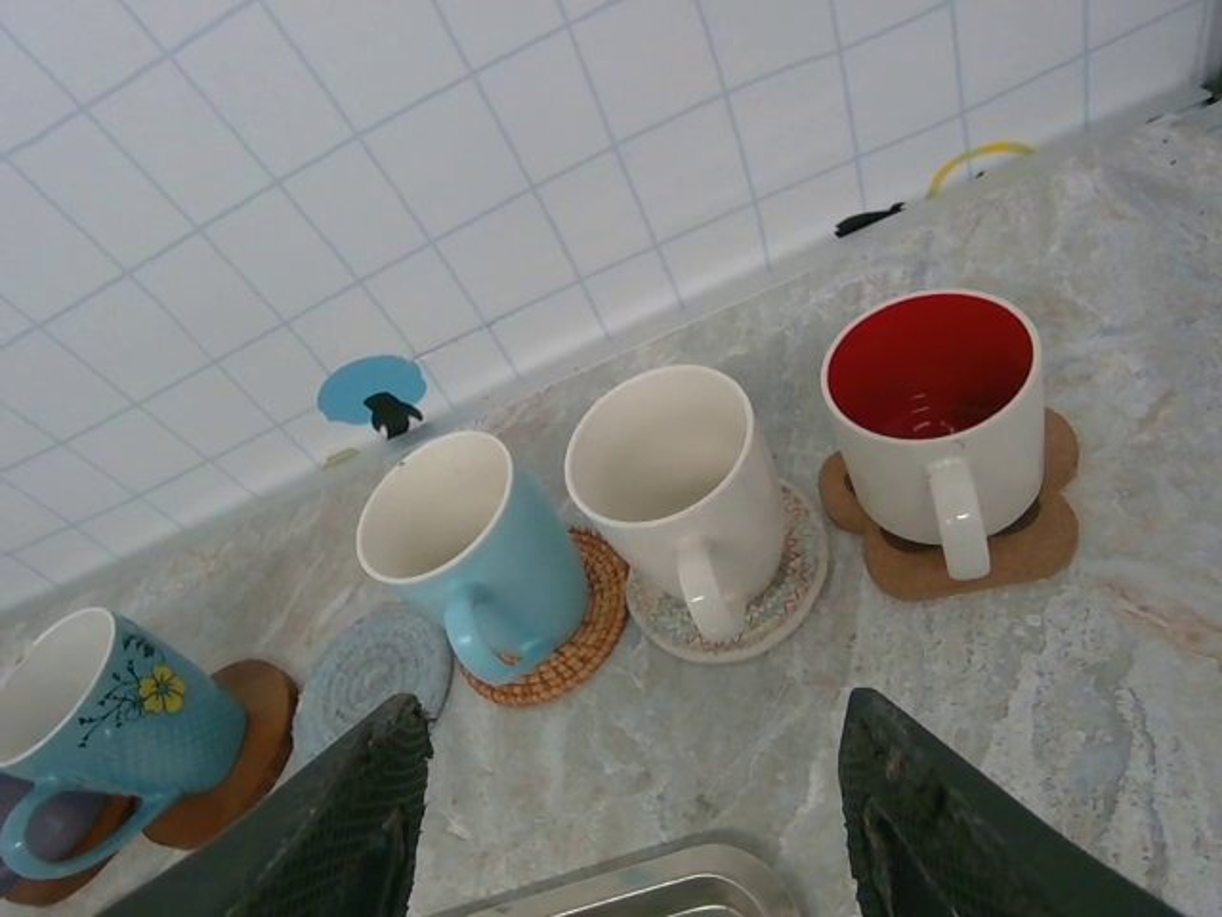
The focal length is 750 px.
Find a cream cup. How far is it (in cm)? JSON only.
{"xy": [678, 488], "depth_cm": 36.8}
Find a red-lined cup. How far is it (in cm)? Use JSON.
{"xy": [936, 409], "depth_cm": 36.2}
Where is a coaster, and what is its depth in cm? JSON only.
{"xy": [373, 661], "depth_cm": 43.6}
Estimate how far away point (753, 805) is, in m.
0.308
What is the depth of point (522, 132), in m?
0.462
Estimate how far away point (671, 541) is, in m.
0.285
